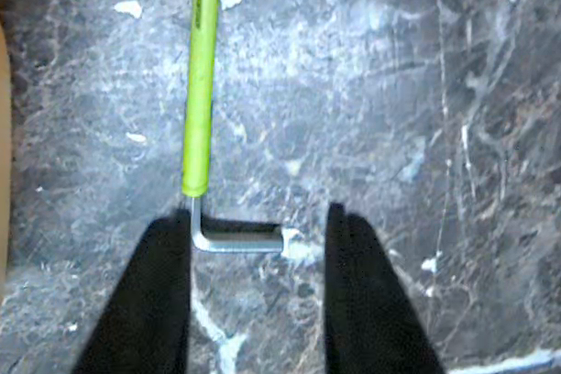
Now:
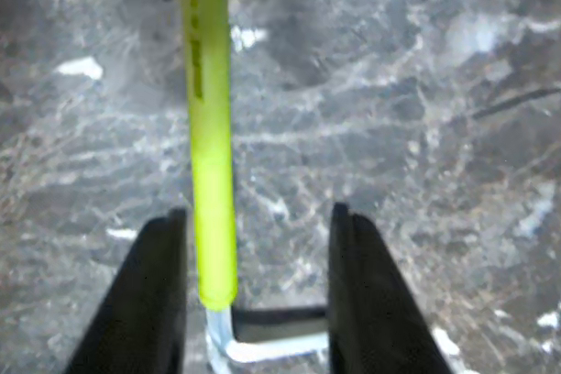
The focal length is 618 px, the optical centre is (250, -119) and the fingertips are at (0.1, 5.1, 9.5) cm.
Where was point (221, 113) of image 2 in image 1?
[209, 53]
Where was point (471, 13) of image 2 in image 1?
[365, 1]
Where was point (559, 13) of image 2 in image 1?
[419, 8]
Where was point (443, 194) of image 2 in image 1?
[349, 137]
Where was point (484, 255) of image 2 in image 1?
[379, 194]
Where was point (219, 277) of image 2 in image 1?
[197, 169]
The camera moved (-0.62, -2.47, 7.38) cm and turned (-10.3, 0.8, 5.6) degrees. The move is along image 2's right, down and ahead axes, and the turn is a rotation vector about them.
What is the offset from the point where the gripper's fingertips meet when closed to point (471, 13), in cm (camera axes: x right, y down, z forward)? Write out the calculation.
Same point in image 1: (365, 1)
Lens distortion: small
Corrected for the turn = (365, 1) rotated by (10.3, -0.8, -5.6) degrees = (360, -123)
Parallax in y = -123 - 13 = -136 px
Pixels from centre = -123 - (-119) = -4 px
Depth = (focal length * move down - pixels from centre * move ahead) / parallax = (618 * (-2.47) - (-4) * 7.38) / (-136) = (-1526.46 - (-29.52)) / (-136) = -1496.94 / (-136) = 11.0 cm
Right of the camera ~ 3.9 cm
Down from the camera ~ 2.2 cm
Offset = (right, down, depth) - fingertips = (3.9, 2.2, 11.0) - (0.1, 5.1, 9.5) = (3.8, -2.9, 1.5) cm
Is that point where the fingertips would close? no
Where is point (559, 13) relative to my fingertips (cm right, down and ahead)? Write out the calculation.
Same point in image 1: (419, 8)
Lens distortion: small
Corrected for the turn = (419, 8) rotated by (10.3, -0.8, -5.6) degrees = (413, -121)
Parallax in x = 413 - 559 = -146 px
Pixels from centre = 413 - 250 = 163 px
Depth = (focal length * move right - pixels from centre * move ahead) / parallax = (618 * (-0.62) - 163 * 7.38) / (-146) = (-383.16 - 1202.94) / (-146) = -1586.1 / (-146) = 10.9 cm
Right of the camera ~ 5.5 cm
Down from the camera ~ 2.1 cm
Offset = (right, down, depth) - fingertips = (5.5, 2.1, 10.9) - (0.1, 5.1, 9.5) = (5.4, -3.0, 1.4) cm
Is that point where the fingertips would close? no
